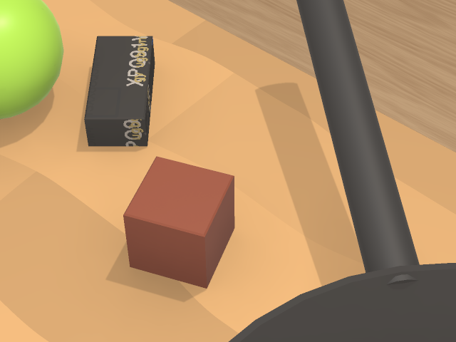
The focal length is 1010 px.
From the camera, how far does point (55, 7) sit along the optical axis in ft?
1.920

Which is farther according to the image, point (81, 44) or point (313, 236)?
point (81, 44)

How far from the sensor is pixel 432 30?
188.5 centimetres

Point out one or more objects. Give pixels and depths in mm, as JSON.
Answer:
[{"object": "block", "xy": [180, 221], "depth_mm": 424}]

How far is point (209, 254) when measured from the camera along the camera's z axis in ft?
1.420

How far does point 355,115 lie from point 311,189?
61mm

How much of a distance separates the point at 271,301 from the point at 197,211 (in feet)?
0.172

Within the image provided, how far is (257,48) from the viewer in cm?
55.8

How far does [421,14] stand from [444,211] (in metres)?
1.502

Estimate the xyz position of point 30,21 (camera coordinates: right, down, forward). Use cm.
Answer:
(-9.4, -7.2, 48.6)

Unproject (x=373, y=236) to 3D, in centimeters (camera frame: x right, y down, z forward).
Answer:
(5.8, 2.6, 40.6)

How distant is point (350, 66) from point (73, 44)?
0.594 ft

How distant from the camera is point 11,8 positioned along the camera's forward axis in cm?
48.3

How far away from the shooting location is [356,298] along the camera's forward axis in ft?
1.290

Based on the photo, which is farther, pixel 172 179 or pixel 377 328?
pixel 172 179

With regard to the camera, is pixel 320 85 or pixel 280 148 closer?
pixel 320 85

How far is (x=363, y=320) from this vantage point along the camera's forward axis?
396 millimetres

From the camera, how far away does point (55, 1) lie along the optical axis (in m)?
0.589
